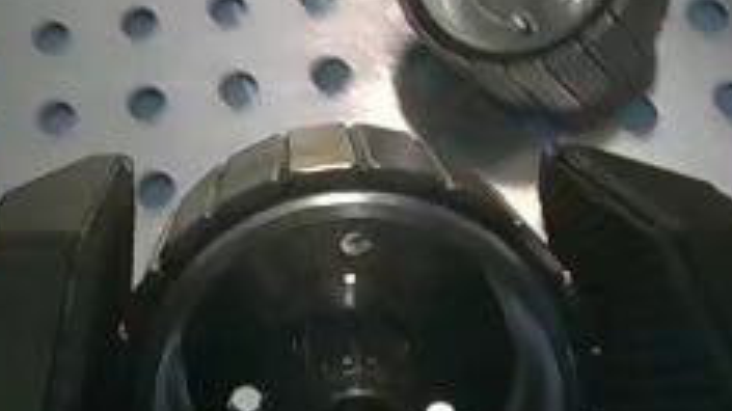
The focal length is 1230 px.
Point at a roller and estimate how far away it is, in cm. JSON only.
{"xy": [356, 381], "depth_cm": 9.1}
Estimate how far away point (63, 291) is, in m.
0.082
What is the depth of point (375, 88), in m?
0.191
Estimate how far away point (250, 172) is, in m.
0.098
